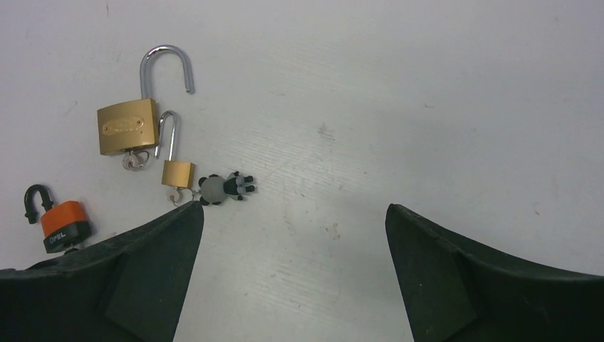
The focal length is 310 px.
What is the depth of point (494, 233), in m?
0.283
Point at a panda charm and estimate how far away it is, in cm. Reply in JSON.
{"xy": [219, 188], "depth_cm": 30.7}
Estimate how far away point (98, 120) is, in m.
0.332
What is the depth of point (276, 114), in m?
0.320
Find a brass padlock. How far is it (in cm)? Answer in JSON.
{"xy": [129, 130], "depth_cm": 32.3}
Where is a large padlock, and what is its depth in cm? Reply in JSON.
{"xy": [65, 226], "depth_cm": 31.7}
